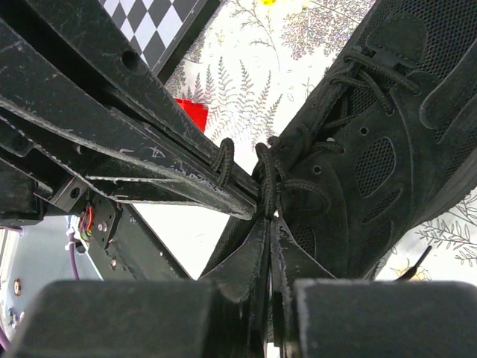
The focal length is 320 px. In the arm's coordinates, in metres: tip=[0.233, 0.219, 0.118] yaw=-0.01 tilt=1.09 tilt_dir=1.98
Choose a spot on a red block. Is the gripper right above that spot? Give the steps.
Red block: pixel (194, 106)
Where the gripper would land: (367, 215)
Gap right in the image ≈ -0.176 m
Gap up in the image ≈ 0.111 m
Image right, in the arm's axes = (cos(yaw), sin(yaw)) = (cos(-0.01), sin(-0.01)) = (1.000, -0.010)
Image up, in the arm's axes = (-sin(yaw), cos(yaw)) = (0.010, 1.000)
Move = gap right × image right + gap up × image up = -0.176 × (1.000, -0.010) + 0.111 × (0.010, 1.000) = (-0.175, 0.113) m
Goal = tip + move = (0.233, 0.219) + (-0.175, 0.113) = (0.058, 0.332) m
Length of the move = √((-0.175)² + 0.113²) = 0.208 m
Lined up (within 0.02 m)? 0.208 ≥ 0.02, so no
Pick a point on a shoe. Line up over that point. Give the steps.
Shoe: pixel (405, 123)
Where the gripper would land: (367, 215)
Gap right in the image ≈ 0.049 m
Gap up in the image ≈ 0.047 m
Image right, in the arm's axes = (cos(yaw), sin(yaw)) = (cos(-0.01), sin(-0.01)) = (1.000, -0.010)
Image up, in the arm's axes = (-sin(yaw), cos(yaw)) = (0.010, 1.000)
Move = gap right × image right + gap up × image up = 0.049 × (1.000, -0.010) + 0.047 × (0.010, 1.000) = (0.049, 0.047) m
Goal = tip + move = (0.233, 0.219) + (0.049, 0.047) = (0.282, 0.266) m
Length of the move = √(0.049² + 0.047²) = 0.068 m
Lined up already (within 0.02 m)? 0.068 ≥ 0.02, so no
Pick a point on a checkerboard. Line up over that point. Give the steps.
Checkerboard: pixel (161, 24)
Where the gripper would land: (367, 215)
Gap right in the image ≈ -0.231 m
Gap up in the image ≈ 0.218 m
Image right, in the arm's axes = (cos(yaw), sin(yaw)) = (cos(-0.01), sin(-0.01)) = (1.000, -0.010)
Image up, in the arm's axes = (-sin(yaw), cos(yaw)) = (0.010, 1.000)
Move = gap right × image right + gap up × image up = -0.231 × (1.000, -0.010) + 0.218 × (0.010, 1.000) = (-0.229, 0.220) m
Goal = tip + move = (0.233, 0.219) + (-0.229, 0.220) = (0.004, 0.439) m
Length of the move = √((-0.229)² + 0.220²) = 0.318 m
Lined up already (within 0.02 m)? 0.318 ≥ 0.02, so no
